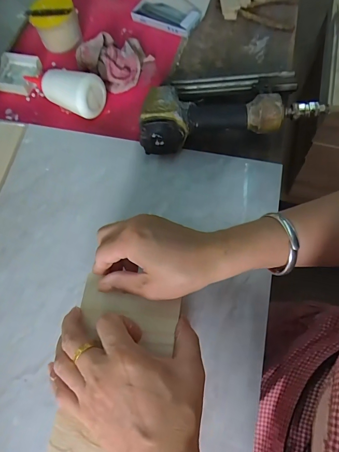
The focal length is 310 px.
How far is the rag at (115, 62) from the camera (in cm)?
54.3
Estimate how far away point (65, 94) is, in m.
0.48
